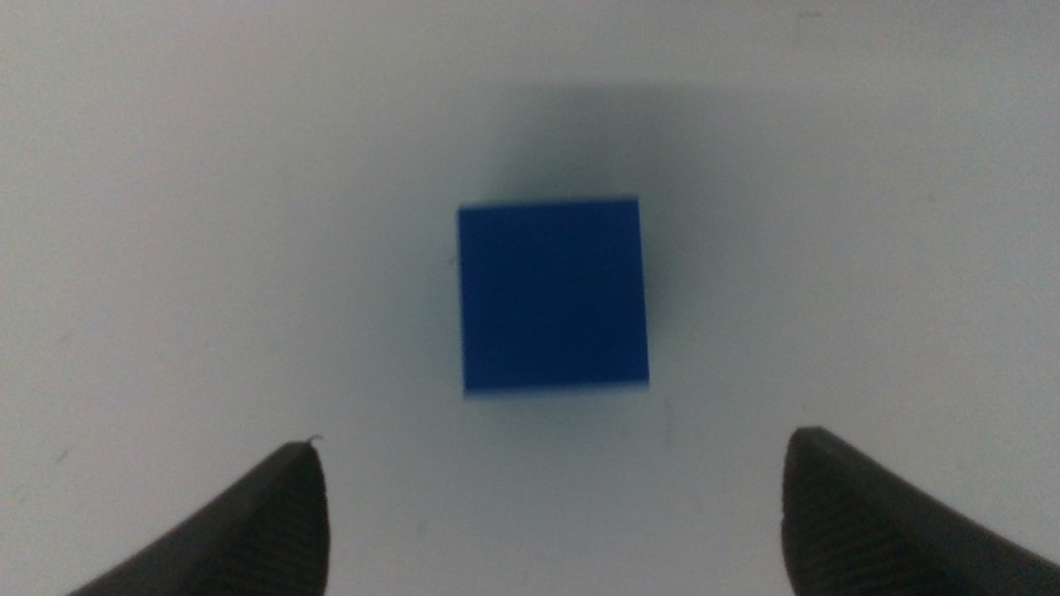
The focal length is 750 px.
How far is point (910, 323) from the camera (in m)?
0.254
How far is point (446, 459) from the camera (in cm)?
24.9
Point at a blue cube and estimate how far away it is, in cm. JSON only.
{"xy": [550, 254], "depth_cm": 20.2}
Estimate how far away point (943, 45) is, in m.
0.261
